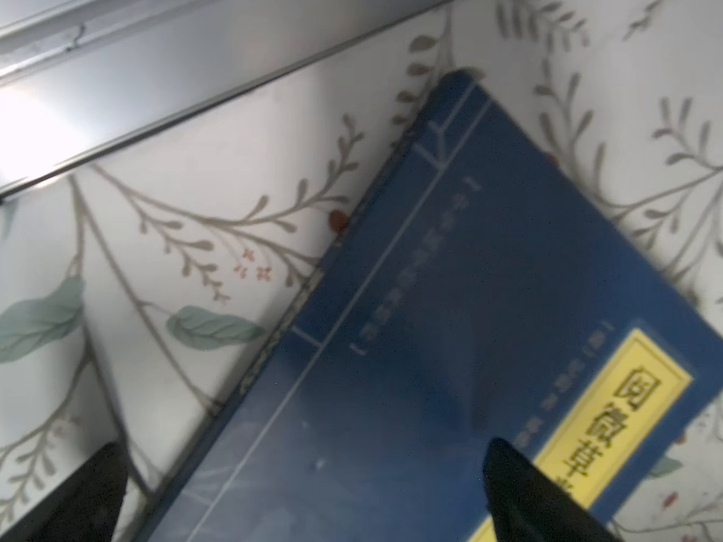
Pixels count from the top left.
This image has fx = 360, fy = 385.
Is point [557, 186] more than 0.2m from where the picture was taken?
no

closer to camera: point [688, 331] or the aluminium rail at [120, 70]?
aluminium rail at [120, 70]

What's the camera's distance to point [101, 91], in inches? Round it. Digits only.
3

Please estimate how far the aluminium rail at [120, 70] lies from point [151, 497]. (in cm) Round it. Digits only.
10

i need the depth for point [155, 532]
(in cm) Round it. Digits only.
9

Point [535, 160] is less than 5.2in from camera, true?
yes

